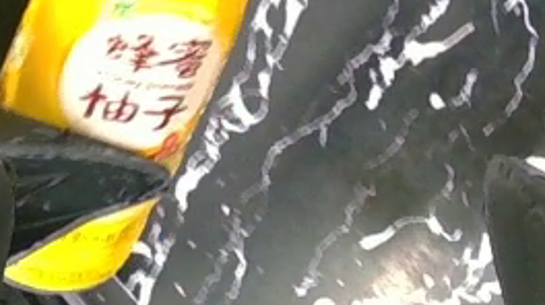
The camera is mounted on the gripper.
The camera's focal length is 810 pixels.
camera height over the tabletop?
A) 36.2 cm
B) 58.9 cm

A

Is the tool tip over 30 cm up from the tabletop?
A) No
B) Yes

A

